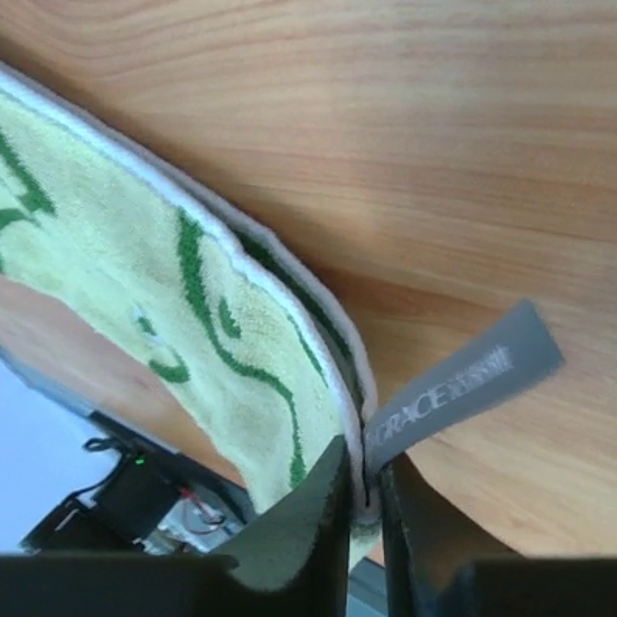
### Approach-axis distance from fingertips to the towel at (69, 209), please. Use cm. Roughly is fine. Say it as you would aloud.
Eight centimetres.

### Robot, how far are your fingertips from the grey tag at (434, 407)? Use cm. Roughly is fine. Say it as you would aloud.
Four centimetres.

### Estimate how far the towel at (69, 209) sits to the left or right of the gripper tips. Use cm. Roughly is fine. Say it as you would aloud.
Left: ten centimetres.

